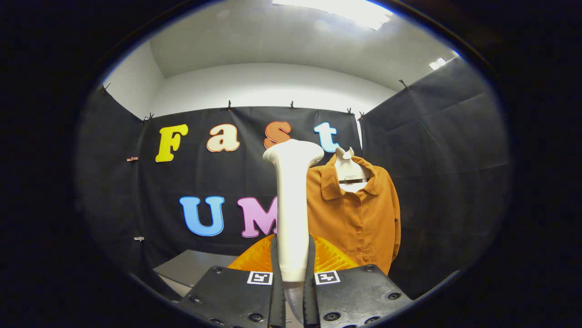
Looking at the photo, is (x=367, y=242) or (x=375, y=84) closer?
(x=367, y=242)

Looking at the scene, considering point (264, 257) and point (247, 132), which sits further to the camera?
point (247, 132)

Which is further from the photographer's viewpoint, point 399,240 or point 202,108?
point 202,108

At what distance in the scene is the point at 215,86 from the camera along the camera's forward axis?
1064mm

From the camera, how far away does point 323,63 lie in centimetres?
146.1

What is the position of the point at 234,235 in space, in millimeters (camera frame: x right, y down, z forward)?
(-391, 489, 835)

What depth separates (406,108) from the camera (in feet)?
2.392

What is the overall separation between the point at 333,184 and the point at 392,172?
2.478 ft

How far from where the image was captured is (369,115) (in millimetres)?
1187

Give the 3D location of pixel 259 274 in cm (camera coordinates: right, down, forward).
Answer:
(-1.9, 6.6, 6.1)

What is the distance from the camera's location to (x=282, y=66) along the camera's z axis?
1.329 metres

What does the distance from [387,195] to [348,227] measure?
0.219 m

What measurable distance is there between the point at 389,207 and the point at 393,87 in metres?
2.599

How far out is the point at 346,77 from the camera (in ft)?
5.116

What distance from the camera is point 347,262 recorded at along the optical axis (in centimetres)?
7.8

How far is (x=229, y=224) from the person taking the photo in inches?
33.19

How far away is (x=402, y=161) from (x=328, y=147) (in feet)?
1.939

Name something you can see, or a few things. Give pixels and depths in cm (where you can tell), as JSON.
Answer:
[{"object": "orange shirt", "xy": [358, 213], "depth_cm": 45.4}, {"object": "garment steamer", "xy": [292, 204], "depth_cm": 13.3}, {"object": "white hanger", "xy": [348, 171]}, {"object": "black booth wall", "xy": [445, 159]}]
